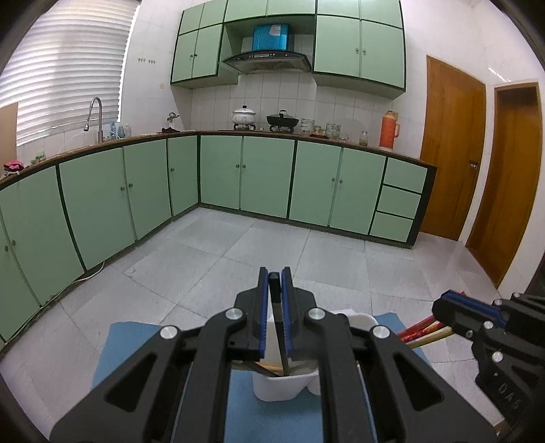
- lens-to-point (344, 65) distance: 4.2 feet
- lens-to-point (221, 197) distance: 6.6 feet
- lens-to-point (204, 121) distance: 7.5 feet
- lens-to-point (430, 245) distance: 5.7 feet
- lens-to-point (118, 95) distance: 4.0 feet
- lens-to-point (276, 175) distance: 5.7 feet
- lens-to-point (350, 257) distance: 4.9 feet
